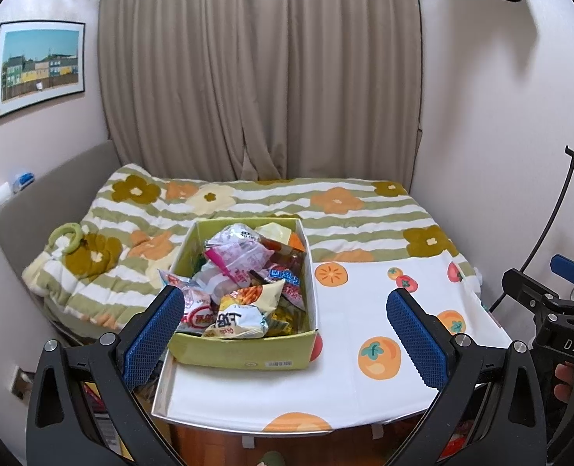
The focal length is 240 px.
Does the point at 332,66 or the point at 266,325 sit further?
the point at 332,66

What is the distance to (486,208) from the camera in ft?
2.567

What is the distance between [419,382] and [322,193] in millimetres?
1096

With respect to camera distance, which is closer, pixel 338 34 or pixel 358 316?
pixel 358 316

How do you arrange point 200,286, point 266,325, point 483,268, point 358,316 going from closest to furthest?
point 266,325 < point 200,286 < point 358,316 < point 483,268

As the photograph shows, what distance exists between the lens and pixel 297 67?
46.88 inches

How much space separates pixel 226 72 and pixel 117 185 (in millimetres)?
890

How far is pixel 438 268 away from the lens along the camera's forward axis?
0.560 metres

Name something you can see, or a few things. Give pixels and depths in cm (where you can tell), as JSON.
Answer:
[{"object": "white fruit-print cloth", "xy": [364, 305], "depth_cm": 47.9}, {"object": "green-striped flower quilt", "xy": [279, 204], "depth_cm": 121.6}, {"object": "green ring toy", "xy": [66, 237]}, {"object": "green cardboard box", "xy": [244, 353], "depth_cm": 31.3}]

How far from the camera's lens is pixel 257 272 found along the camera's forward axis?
38.0cm

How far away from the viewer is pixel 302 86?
1.232 m

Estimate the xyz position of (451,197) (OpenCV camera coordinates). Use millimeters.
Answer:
(876, -181, 1054)

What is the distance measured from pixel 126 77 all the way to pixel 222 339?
1.655m

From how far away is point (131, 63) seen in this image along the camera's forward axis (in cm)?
100.3

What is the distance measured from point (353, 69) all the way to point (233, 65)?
0.717 m

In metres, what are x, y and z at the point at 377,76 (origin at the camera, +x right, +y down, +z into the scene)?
(0.562, -0.954, 1.169)

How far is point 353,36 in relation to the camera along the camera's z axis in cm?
104.5

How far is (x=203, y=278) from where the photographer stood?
39.9 centimetres
